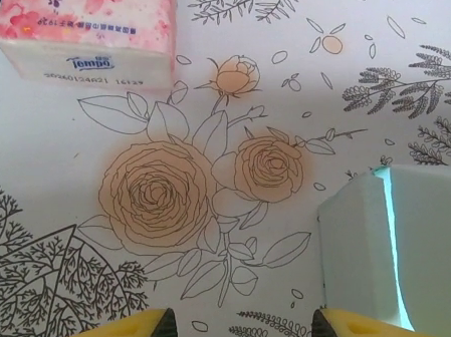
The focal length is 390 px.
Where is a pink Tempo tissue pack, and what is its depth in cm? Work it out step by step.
Location: (86, 17)
Edges: (0, 10), (174, 17)
Apparent size = √((174 - 0)² + (17 - 10)²) = 174 px
Physical size ≈ 5.2 cm
Depth = focal length × physical size / apparent size = 390 × 5.2 / 174 = 11.7 cm
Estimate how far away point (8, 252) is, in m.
0.12
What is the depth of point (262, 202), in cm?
14.2
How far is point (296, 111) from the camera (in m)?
0.15
